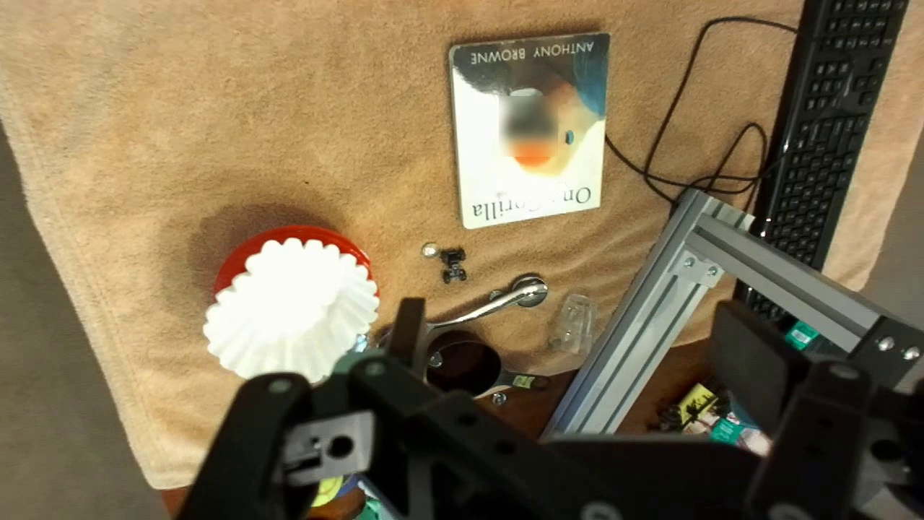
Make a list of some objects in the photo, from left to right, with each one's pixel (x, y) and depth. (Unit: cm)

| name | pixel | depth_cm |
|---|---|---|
| tan towel | [149, 140] | 44.9 |
| red plate | [234, 265] | 46.7 |
| white fluted bowl | [297, 306] | 53.6 |
| small black toy | [452, 258] | 58.0 |
| black measuring cup | [458, 359] | 64.3 |
| black keyboard | [842, 49] | 58.6 |

